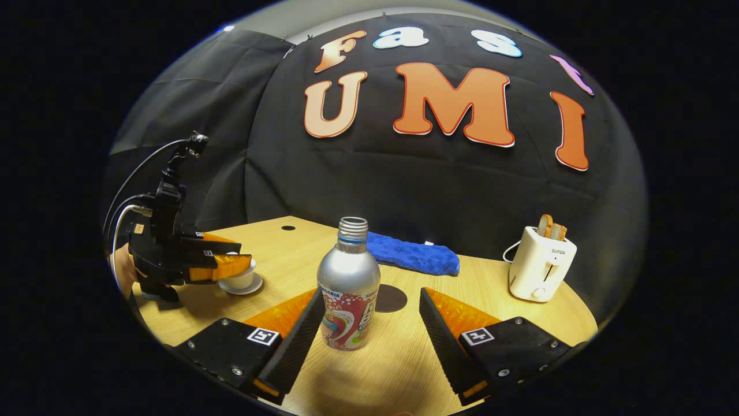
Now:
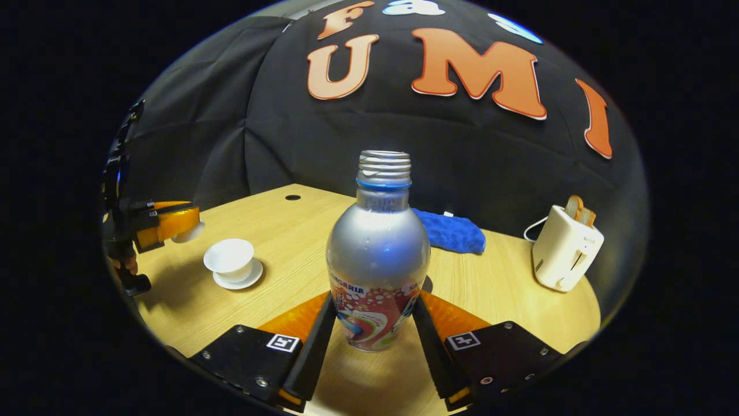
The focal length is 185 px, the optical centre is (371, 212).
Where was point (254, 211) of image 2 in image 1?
[253, 236]
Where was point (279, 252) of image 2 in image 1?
[276, 270]
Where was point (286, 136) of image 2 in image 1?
[283, 169]
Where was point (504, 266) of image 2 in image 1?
[479, 284]
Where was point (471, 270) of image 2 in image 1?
[446, 288]
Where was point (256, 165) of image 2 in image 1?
[255, 195]
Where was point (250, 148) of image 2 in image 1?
[250, 178]
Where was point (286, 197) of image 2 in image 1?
[282, 227]
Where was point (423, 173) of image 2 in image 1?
[404, 206]
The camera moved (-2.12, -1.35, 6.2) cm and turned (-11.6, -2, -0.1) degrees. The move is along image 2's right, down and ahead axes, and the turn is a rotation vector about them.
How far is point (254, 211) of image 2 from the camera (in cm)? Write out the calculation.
Match in image 1: (253, 236)
Lens distortion: too large to triangulate
Depth by eye: about 44.2 cm
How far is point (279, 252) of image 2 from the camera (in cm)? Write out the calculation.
Match in image 1: (276, 270)
Lens distortion: too large to triangulate
Depth by eye: about 29.1 cm
